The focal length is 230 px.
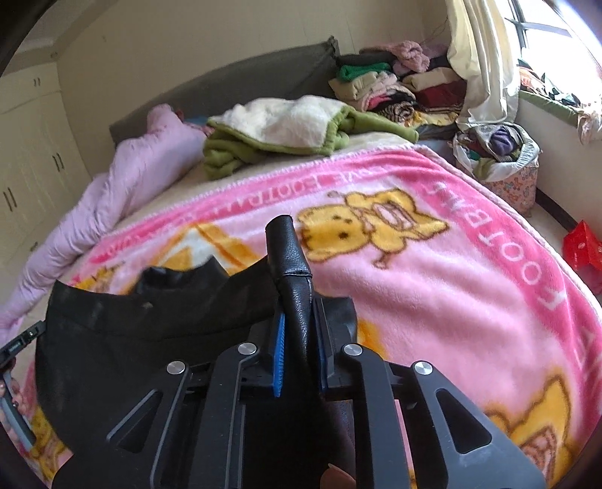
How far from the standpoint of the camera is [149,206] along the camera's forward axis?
745 millimetres

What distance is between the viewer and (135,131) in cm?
149.5

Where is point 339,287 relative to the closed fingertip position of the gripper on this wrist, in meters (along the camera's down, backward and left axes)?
(0.005, -0.100, -0.040)

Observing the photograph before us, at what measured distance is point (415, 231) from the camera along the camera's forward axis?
27.7 cm

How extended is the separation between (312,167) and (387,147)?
21.6 cm

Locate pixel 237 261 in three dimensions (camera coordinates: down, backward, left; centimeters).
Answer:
(2.1, -31.0, 8.4)

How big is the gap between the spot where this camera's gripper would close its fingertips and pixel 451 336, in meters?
0.137

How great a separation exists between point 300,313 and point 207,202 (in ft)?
1.584

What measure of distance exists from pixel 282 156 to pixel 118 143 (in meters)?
1.950

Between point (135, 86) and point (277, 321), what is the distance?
252.7 centimetres

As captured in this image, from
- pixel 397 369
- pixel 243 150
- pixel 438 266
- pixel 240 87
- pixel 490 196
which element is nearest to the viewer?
pixel 397 369

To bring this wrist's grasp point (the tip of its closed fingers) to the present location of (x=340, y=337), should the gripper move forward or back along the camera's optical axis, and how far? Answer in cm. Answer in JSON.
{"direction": "back", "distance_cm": 4.2}

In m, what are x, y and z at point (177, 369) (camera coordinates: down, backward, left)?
(0.044, -0.065, 0.043)

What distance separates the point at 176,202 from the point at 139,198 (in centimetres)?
26.4

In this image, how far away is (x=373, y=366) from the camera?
0.068m

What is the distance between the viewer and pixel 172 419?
0.145 feet

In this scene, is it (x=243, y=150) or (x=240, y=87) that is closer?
(x=243, y=150)

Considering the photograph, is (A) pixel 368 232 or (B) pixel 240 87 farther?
(B) pixel 240 87

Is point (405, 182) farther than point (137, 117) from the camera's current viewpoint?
No

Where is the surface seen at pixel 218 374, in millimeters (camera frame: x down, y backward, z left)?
(42, -64, 26)

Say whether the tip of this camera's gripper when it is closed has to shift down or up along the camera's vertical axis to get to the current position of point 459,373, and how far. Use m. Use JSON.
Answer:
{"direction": "down", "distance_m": 0.063}

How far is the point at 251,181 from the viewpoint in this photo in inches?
21.88

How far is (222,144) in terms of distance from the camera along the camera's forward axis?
69.1 cm

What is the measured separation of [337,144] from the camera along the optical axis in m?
0.654

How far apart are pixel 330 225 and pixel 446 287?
7.17 inches

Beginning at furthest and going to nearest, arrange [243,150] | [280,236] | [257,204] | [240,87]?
[240,87]
[243,150]
[257,204]
[280,236]

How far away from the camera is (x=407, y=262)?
23.3cm
